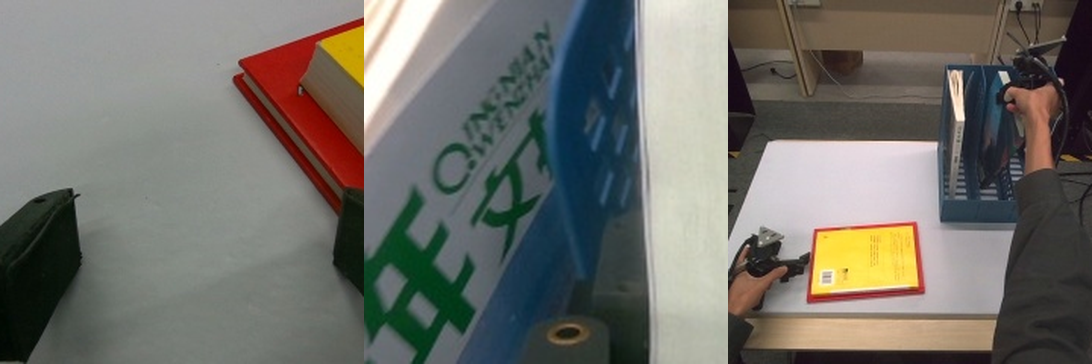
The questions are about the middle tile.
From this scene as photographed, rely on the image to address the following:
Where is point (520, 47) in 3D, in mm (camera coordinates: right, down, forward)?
(-7, -40, 160)

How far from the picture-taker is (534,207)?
19.2 centimetres

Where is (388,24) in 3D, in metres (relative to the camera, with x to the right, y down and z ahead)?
(-0.042, -0.043, 0.152)

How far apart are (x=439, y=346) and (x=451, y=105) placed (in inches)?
2.98

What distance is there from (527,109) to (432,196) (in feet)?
0.143

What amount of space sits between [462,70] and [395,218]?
0.044m

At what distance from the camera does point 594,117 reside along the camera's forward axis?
133 mm

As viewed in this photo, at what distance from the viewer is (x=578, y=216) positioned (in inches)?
4.66

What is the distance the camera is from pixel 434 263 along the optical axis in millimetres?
156

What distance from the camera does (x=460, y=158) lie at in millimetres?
155

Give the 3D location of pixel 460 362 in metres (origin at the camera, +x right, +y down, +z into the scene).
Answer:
(-0.028, 0.061, 0.176)

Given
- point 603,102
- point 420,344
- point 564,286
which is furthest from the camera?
point 564,286

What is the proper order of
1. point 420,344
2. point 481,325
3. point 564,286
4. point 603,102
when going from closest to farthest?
1. point 603,102
2. point 420,344
3. point 481,325
4. point 564,286

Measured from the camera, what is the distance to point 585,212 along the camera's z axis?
11.9cm

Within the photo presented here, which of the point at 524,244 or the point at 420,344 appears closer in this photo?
the point at 420,344

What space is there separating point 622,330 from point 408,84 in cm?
9.4

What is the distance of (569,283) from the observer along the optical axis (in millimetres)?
232

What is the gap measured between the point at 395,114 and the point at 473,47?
2.9 cm

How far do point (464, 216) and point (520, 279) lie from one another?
0.046m

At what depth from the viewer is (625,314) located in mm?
76

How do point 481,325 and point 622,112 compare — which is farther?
point 481,325

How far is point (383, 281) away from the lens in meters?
0.142

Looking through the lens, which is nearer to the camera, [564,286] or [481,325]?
[481,325]
